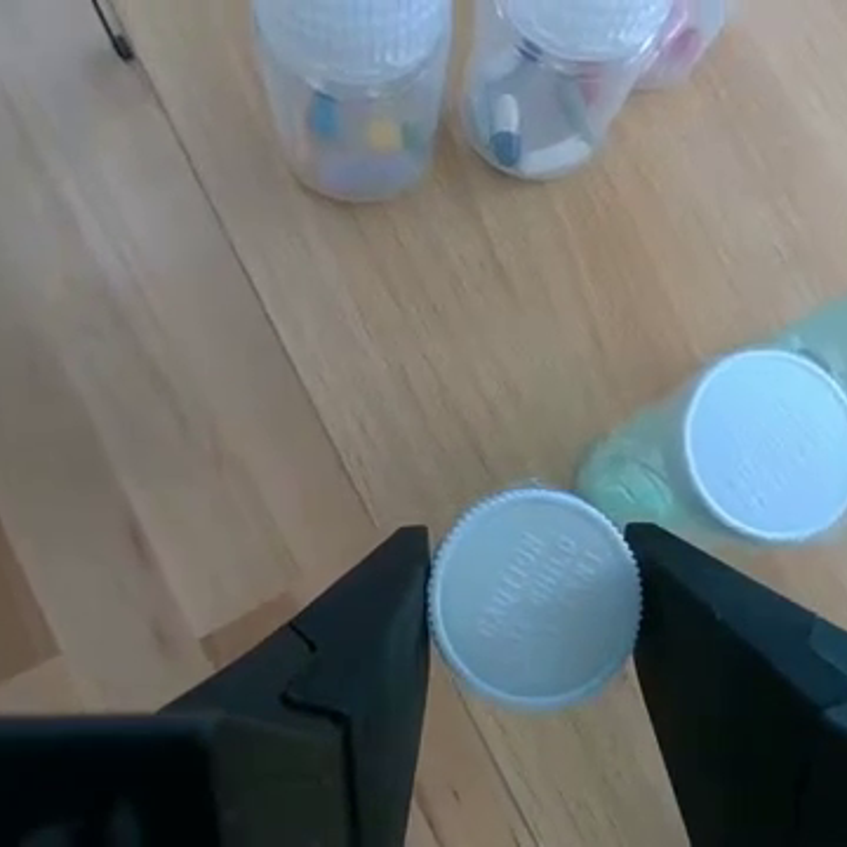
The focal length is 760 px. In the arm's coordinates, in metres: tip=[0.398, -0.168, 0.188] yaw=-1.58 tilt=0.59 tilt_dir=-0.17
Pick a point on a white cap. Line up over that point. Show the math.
White cap: at (532, 572)
Spot straight below the gripper: (540, 553)
Error right in the image ≈ -0.005 m
Error up in the image ≈ -0.003 m
Image right, in the arm's axes = (cos(yaw), sin(yaw)) = (cos(-1.58), sin(-1.58)) = (-0.009, -1.000)
Image up, in the arm's axes = (-sin(yaw), cos(yaw)) = (1.000, -0.009)
Move = error right * image right + error up * image up = -0.005 * (-0.009, -1.000) + (-0.003) * (1.000, -0.009) = (-0.003, 0.005) m
Target = tip + move = (0.398, -0.168) + (-0.003, 0.005) = (0.395, -0.163) m
Length of the move = sqrt((-0.003)^2 + 0.005^2) = 0.006 m
Lined up to begin with (within 0.02 m)? 0.006 < 0.02, so yes
